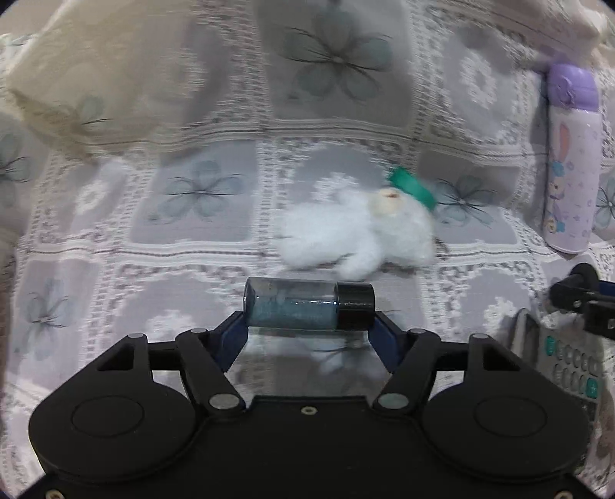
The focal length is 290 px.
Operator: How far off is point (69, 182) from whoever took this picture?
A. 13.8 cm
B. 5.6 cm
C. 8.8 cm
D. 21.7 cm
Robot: D
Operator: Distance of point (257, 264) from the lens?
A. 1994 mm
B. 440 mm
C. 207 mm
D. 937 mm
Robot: C
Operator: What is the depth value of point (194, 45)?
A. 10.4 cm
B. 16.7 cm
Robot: B
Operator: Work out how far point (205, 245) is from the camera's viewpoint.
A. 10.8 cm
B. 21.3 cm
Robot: B
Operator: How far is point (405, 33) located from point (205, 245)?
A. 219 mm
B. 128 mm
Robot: A
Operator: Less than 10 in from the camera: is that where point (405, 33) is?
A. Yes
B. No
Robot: A
